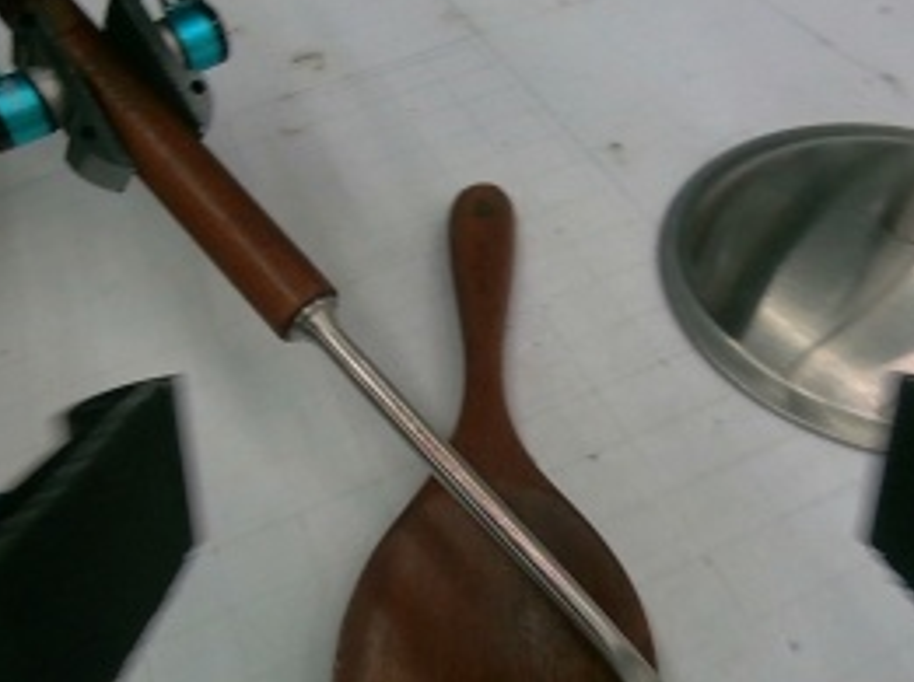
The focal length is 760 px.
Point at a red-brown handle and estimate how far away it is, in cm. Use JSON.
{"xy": [271, 271], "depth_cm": 15.9}
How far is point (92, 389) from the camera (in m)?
0.25
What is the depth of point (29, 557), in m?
0.06
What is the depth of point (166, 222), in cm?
29.8
